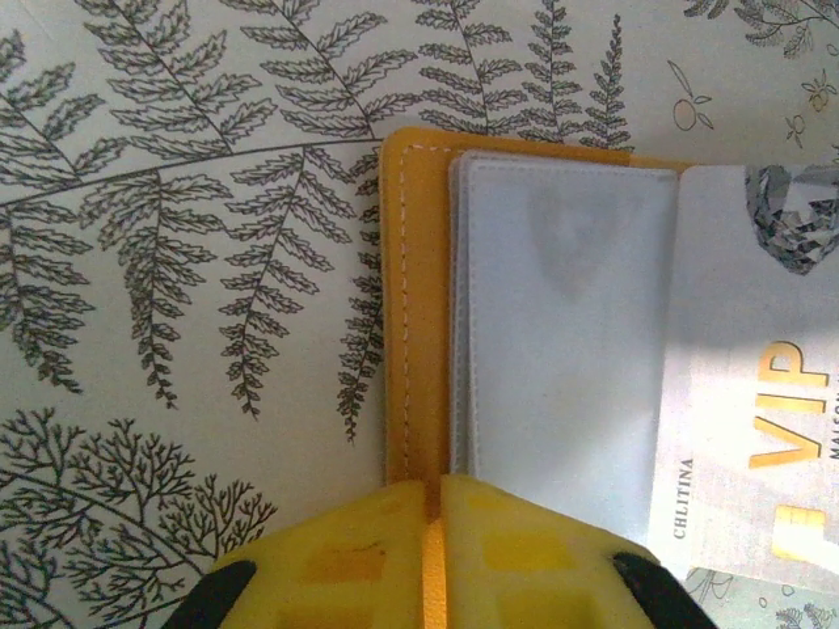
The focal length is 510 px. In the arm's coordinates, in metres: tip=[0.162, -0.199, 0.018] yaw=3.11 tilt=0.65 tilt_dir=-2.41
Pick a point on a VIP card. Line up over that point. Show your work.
VIP card: pixel (760, 419)
Where the gripper would land: (419, 492)
Gap right in the picture: about 0.066 m
Gap up in the picture: about 0.011 m
Picture right, in the arm's axes = (cos(yaw), sin(yaw)) = (cos(3.11), sin(3.11)) = (-1.000, 0.032)
Picture up, in the arm's axes = (-sin(yaw), cos(yaw)) = (-0.032, -1.000)
Move = gap right * picture right + gap up * picture up = 0.066 * (-1.000, 0.032) + 0.011 * (-0.032, -1.000) = (-0.066, -0.009) m
New position = tip + move = (0.162, -0.199) + (-0.066, -0.009) = (0.096, -0.208) m
Length of the move = sqrt((-0.066)^2 + (-0.009)^2) = 0.067 m
Lined up before moving (within 0.02 m)? 0.067 >= 0.02, so no
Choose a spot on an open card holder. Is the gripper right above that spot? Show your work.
Open card holder: pixel (401, 302)
Where the gripper would land: (419, 492)
Gap right in the picture: about -0.005 m
Gap up in the picture: about 0.037 m
Picture right, in the arm's axes = (cos(yaw), sin(yaw)) = (cos(3.11), sin(3.11)) = (-1.000, 0.032)
Picture up, in the arm's axes = (-sin(yaw), cos(yaw)) = (-0.032, -1.000)
Move = gap right * picture right + gap up * picture up = -0.005 * (-1.000, 0.032) + 0.037 * (-0.032, -1.000) = (0.004, -0.037) m
New position = tip + move = (0.162, -0.199) + (0.004, -0.037) = (0.166, -0.236) m
Length of the move = sqrt(0.004^2 + (-0.037)^2) = 0.037 m
Lined up (within 0.02 m)? 0.037 >= 0.02, so no
